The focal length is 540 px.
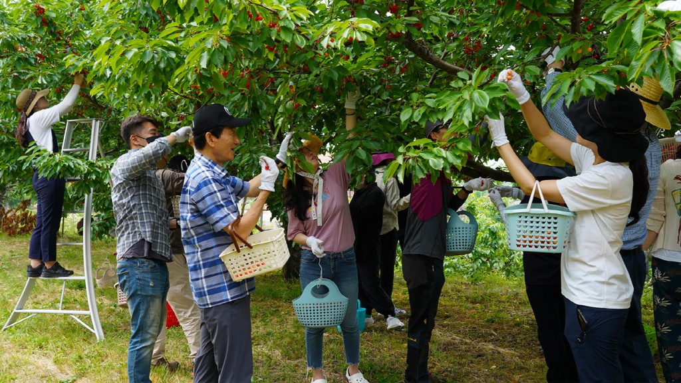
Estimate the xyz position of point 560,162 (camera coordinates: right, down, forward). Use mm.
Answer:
(1357, -179, 3355)

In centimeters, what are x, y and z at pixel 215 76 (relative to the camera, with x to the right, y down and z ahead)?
(-74, -68, 324)

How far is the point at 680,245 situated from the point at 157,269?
3.22 metres

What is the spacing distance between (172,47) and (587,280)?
255 centimetres

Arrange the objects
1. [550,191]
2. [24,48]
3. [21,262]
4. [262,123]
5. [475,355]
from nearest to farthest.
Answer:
[550,191] → [262,123] → [475,355] → [24,48] → [21,262]

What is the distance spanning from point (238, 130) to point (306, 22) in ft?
2.48

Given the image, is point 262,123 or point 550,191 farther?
point 262,123

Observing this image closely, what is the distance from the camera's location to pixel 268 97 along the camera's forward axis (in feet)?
11.5

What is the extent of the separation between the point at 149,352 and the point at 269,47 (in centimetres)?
193

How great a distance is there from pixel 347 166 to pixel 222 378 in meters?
1.36

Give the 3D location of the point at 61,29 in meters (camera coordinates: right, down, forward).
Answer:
(-3.08, -1.79, 5.99)

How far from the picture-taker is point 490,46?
3.80 meters

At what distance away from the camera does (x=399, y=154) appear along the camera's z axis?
9.71 feet

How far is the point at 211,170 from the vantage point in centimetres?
277

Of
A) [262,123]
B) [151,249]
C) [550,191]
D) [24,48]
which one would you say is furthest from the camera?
[24,48]

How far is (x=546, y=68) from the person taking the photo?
133 inches

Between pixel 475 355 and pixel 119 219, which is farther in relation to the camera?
pixel 475 355

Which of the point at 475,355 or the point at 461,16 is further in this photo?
the point at 475,355

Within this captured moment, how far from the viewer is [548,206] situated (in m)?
2.58

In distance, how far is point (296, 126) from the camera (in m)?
3.56

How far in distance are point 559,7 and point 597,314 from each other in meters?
1.90

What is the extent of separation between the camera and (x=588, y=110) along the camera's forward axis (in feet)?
8.10

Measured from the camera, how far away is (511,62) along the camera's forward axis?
3.50 meters
